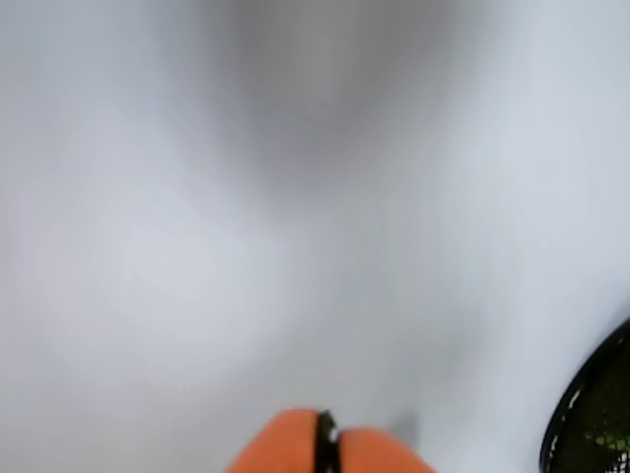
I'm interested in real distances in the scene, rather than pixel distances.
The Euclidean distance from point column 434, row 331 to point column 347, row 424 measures 2.8 cm.
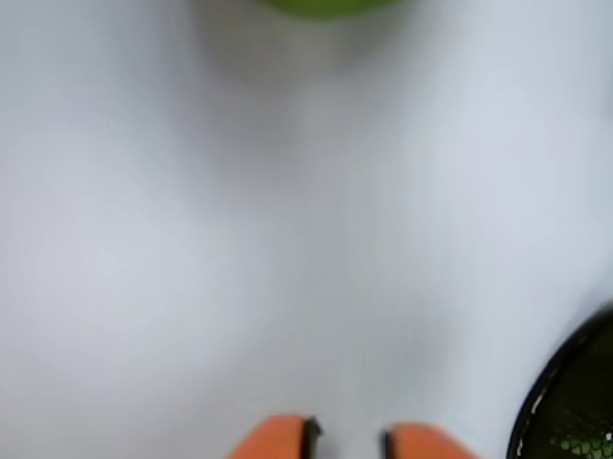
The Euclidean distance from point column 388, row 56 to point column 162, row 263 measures 5.0 cm.
